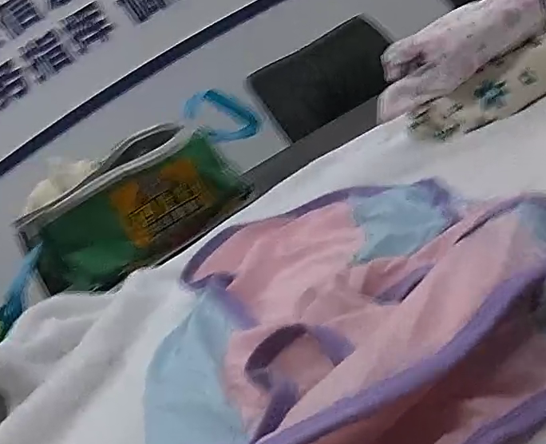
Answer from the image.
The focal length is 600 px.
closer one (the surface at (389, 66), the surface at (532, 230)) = The surface at (532, 230)
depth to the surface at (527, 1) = 52.5 centimeters
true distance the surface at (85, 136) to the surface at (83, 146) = 4.6 centimeters
